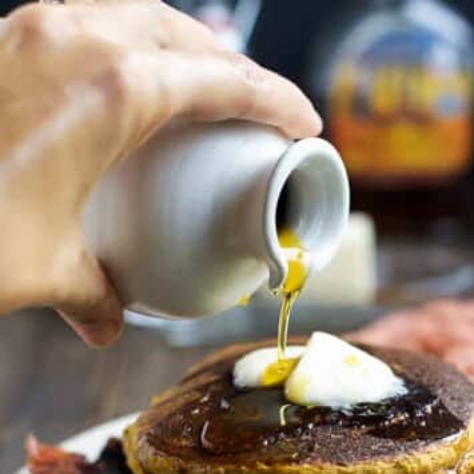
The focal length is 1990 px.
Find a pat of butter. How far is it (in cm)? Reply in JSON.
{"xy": [339, 375], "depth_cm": 64.6}
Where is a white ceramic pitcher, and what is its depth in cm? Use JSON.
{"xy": [214, 215], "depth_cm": 60.4}
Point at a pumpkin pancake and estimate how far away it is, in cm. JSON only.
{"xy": [314, 450], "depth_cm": 62.4}
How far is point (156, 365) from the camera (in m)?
0.94
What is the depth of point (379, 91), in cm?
118.1
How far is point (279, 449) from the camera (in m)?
0.62
